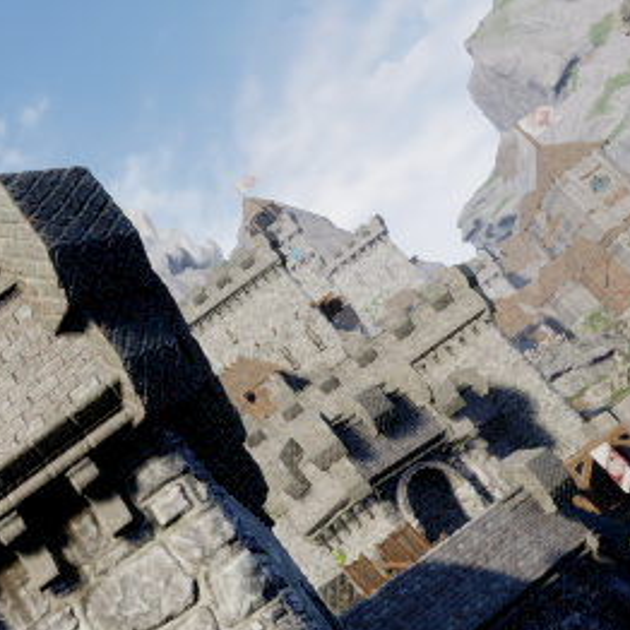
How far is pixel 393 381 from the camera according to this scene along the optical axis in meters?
34.4

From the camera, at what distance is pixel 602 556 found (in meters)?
27.8

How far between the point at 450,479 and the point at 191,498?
2638 cm

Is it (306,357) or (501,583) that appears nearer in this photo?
(501,583)

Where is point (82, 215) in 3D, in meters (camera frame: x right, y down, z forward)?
(-2.66, -1.14, 8.64)

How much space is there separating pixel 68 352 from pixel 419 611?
18.7 m

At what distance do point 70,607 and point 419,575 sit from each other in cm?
1836

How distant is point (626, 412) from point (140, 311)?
41.2 meters

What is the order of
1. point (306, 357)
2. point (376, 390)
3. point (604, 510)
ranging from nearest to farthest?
point (376, 390) < point (604, 510) < point (306, 357)

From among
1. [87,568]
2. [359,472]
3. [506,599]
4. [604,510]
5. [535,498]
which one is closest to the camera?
[87,568]

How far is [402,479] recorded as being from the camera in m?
31.8

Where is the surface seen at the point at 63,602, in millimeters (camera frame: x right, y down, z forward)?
(-2697, 3112, 7683)

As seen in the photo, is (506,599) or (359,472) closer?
(506,599)

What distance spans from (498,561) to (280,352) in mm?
41595

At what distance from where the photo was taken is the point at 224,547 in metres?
7.92

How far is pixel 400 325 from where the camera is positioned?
53.2 meters

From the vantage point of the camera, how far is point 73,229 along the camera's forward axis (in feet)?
27.5

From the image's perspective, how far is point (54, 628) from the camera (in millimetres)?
7584

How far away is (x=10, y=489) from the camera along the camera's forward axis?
775 centimetres

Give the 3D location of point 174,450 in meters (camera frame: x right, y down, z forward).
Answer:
(-1.57, 1.51, 8.34)

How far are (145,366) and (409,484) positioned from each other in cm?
2849

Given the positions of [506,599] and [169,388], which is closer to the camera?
[169,388]

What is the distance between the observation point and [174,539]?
7.90m
